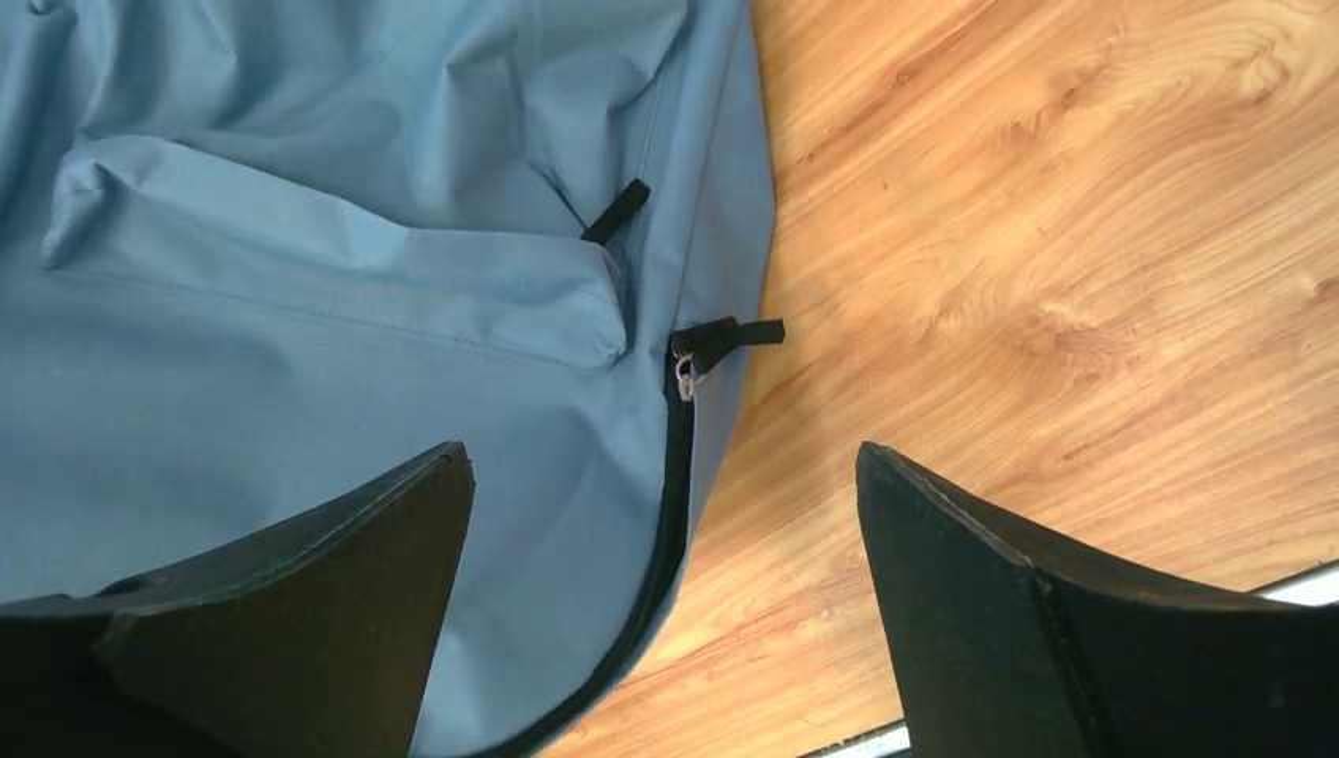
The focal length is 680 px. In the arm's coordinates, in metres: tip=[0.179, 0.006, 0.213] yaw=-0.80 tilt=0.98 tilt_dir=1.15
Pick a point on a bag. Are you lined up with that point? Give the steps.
Bag: at (316, 237)
Spot straight below the gripper: (857, 412)
Error right in the image: about -0.164 m
Error up in the image: about 0.072 m
Image right, in the arm's axes = (cos(yaw), sin(yaw)) = (cos(-0.80), sin(-0.80)) = (0.697, -0.717)
Image up, in the arm's axes = (-sin(yaw), cos(yaw)) = (0.717, 0.697)
Move = error right * image right + error up * image up = -0.164 * (0.697, -0.717) + 0.072 * (0.717, 0.697) = (-0.063, 0.168) m
Target = tip + move = (0.179, 0.006) + (-0.063, 0.168) = (0.116, 0.174) m
Length of the move = sqrt((-0.063)^2 + 0.168^2) = 0.179 m
Lined up (within 0.02 m)? 0.179 >= 0.02, so no
